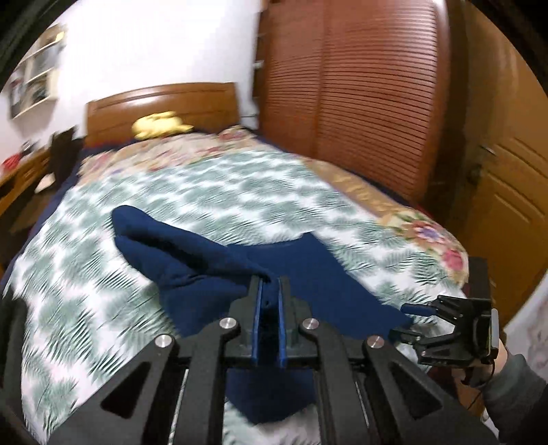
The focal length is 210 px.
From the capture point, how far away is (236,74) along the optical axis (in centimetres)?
166.6

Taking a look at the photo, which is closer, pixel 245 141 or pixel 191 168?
pixel 191 168

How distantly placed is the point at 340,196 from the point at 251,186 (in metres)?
0.322

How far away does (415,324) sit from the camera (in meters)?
0.281

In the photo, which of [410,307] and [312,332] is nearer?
[312,332]

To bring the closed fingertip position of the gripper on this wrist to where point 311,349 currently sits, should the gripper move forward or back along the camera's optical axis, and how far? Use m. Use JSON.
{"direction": "back", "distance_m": 0.062}

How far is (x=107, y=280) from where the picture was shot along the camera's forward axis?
343mm

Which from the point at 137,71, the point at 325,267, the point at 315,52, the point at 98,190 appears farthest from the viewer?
the point at 137,71

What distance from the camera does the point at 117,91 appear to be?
3.855 feet

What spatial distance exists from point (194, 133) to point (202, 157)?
53.9 cm

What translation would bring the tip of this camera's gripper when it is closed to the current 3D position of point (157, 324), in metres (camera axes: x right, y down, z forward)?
(-0.192, 0.129, 0.160)

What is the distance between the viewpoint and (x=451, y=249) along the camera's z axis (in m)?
0.436

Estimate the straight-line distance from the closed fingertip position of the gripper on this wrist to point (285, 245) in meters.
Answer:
0.355

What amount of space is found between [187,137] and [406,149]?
4.695ft

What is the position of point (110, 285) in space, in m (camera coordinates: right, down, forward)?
(-0.339, 0.123, 0.333)

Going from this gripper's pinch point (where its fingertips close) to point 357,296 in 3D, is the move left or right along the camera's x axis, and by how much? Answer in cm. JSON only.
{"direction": "right", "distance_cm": 15.3}

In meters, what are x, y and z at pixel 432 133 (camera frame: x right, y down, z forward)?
(0.609, -0.355, 0.562)

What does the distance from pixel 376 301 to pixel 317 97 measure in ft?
3.744

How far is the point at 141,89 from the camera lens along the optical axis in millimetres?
1272

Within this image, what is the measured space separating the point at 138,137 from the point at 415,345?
1.819m

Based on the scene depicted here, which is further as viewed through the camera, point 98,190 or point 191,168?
point 191,168

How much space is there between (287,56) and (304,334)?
5.420ft

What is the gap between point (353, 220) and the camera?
602 mm

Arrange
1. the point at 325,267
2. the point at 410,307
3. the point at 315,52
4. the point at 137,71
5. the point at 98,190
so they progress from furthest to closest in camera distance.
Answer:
the point at 137,71 > the point at 315,52 > the point at 98,190 > the point at 325,267 > the point at 410,307

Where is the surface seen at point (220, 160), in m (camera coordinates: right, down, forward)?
(-0.262, -0.344, 1.020)

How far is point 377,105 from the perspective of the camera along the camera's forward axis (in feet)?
2.404

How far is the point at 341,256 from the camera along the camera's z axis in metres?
0.480
